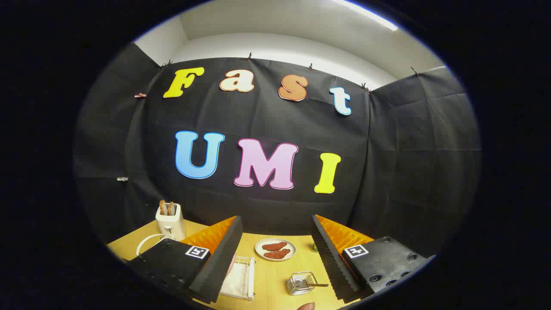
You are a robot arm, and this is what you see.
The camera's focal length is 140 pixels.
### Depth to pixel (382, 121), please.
Somewhere near 81.8 cm.

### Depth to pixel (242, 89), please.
Somewhere near 75.2 cm.

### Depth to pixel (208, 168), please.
Somewhere near 73.4 cm.

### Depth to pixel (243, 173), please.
Somewhere near 77.2 cm.

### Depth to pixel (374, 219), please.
Somewhere near 77.1 cm.

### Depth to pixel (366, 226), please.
Somewhere near 81.2 cm.

